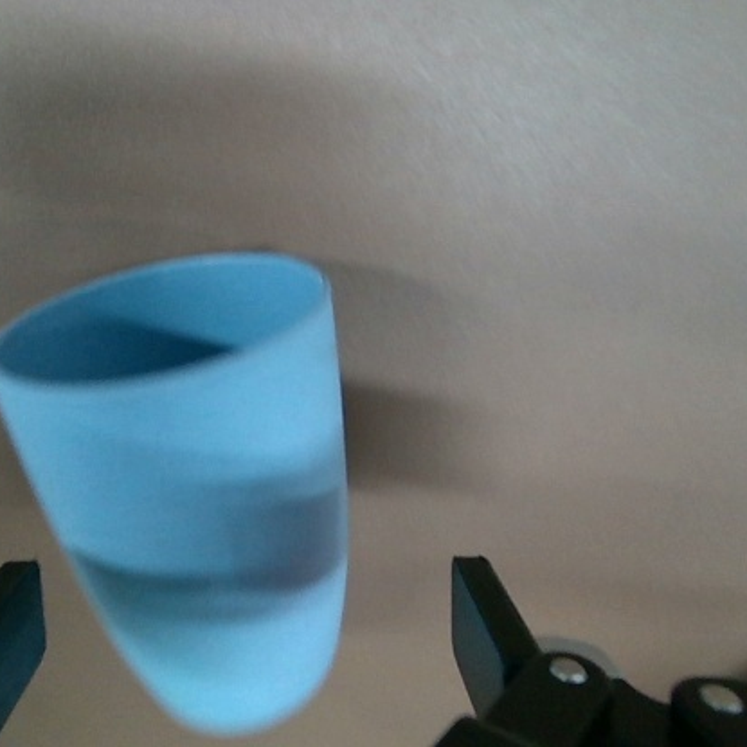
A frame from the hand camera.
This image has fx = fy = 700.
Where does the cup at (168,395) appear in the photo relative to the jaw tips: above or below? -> Above.
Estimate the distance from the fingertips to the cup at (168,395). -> 6.2cm.
